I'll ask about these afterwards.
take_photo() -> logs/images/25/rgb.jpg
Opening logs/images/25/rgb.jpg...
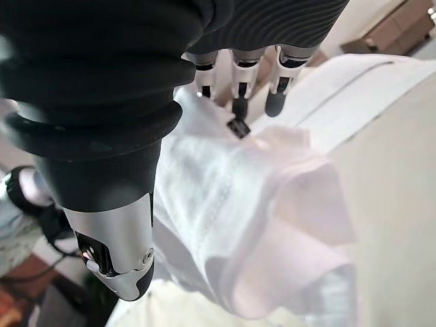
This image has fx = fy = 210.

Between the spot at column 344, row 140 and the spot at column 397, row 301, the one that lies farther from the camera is the spot at column 344, row 140.
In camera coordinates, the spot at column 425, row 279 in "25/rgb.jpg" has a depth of 332 millimeters.
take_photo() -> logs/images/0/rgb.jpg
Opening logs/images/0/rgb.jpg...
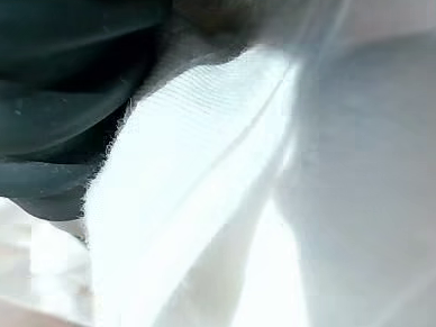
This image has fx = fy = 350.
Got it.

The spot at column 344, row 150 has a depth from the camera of 81 millimeters.
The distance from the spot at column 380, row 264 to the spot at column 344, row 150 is 25 millimeters.
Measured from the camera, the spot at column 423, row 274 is 70 millimeters away.
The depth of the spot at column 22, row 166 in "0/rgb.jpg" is 68 millimeters.
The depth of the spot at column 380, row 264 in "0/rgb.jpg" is 70 millimeters.
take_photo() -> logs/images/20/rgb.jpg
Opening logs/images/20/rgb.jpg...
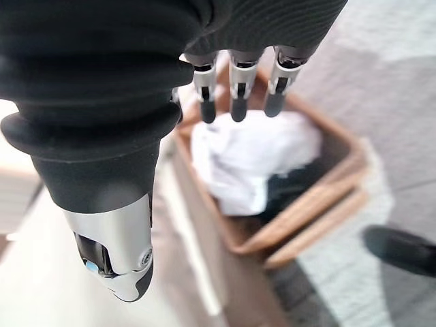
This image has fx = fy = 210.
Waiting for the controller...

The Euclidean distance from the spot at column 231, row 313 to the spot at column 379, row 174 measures 462 millimeters.
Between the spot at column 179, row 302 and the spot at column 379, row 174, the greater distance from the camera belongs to the spot at column 379, row 174.
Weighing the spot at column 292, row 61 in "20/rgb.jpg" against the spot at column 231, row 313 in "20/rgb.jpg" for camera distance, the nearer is the spot at column 292, row 61 in "20/rgb.jpg".
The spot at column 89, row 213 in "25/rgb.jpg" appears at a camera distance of 81 millimeters.
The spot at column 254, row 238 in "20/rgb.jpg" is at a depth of 399 millimeters.
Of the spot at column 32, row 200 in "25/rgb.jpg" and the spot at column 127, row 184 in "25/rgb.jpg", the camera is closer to the spot at column 127, row 184 in "25/rgb.jpg".
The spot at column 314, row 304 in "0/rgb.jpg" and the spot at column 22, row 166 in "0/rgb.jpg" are 63 millimeters apart.
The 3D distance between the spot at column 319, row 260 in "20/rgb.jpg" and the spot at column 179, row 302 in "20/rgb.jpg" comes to 357 millimeters.
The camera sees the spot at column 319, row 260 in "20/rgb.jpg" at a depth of 527 millimeters.
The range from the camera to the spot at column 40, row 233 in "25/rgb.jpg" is 232 millimeters.
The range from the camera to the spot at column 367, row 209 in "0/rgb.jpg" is 76 millimeters.
